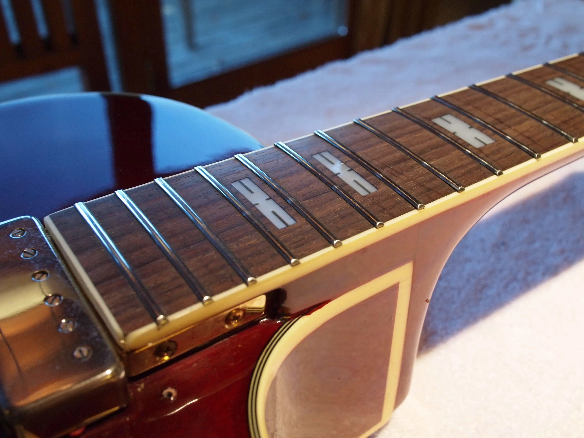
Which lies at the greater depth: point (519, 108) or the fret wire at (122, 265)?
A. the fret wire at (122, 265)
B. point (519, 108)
B
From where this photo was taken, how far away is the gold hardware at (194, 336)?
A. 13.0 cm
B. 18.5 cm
B
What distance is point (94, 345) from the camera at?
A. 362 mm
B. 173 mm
B
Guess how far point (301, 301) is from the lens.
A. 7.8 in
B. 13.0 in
A
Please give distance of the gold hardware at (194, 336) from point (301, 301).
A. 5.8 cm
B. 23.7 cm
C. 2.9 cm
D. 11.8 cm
C
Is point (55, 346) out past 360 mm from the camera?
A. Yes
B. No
B
